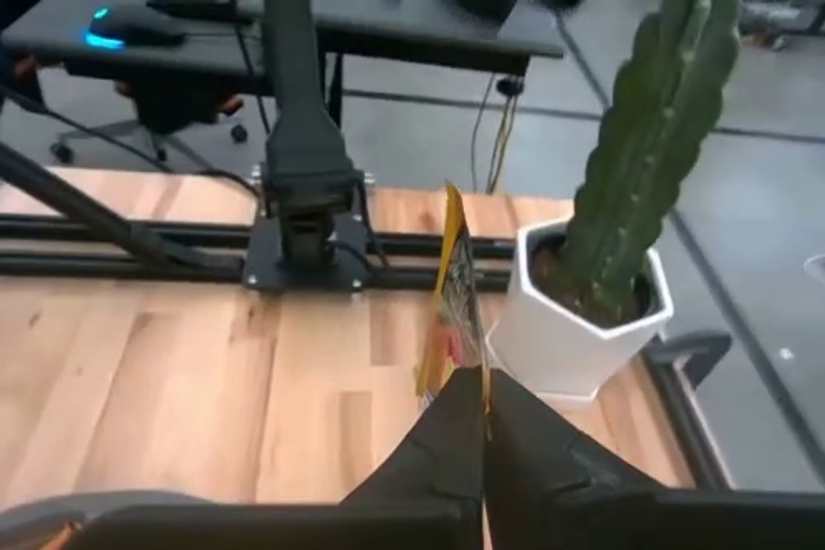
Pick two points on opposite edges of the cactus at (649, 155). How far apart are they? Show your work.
True span ≈ 6.3 cm
Endpoints: (599, 138), (689, 169)
Span in the image = √((689 − 599)² + (169 − 138)²) = 95 px
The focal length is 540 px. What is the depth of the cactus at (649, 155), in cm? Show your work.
Depth = focal length × true span ÷ span in the image = 540 × 6.3 ÷ 95 = 35.8 cm
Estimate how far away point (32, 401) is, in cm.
45.2
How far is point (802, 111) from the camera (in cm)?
321.5
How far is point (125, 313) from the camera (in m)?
0.526
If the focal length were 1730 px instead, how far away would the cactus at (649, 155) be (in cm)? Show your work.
Depth = focal length × true span ÷ span in the image = 1730 × 6.3 ÷ 95 = 114.7 cm
